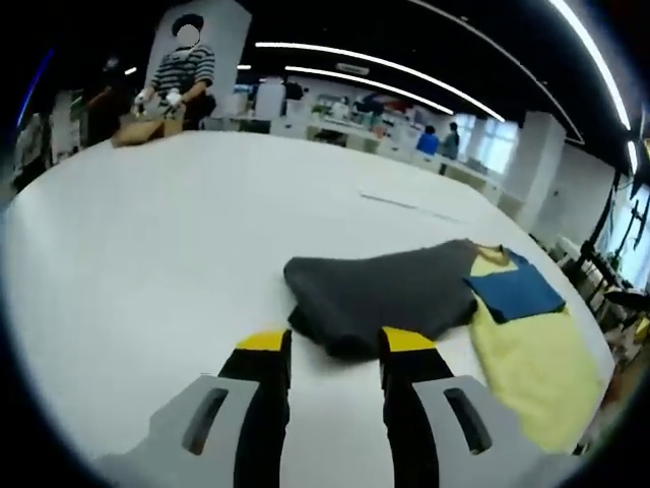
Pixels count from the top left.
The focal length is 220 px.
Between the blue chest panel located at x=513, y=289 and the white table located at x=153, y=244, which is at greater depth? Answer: the blue chest panel
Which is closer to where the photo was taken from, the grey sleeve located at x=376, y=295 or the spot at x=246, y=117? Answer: the grey sleeve located at x=376, y=295
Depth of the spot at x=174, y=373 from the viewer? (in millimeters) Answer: about 96mm
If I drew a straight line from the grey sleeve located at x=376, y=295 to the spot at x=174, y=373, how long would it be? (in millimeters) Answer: about 189mm
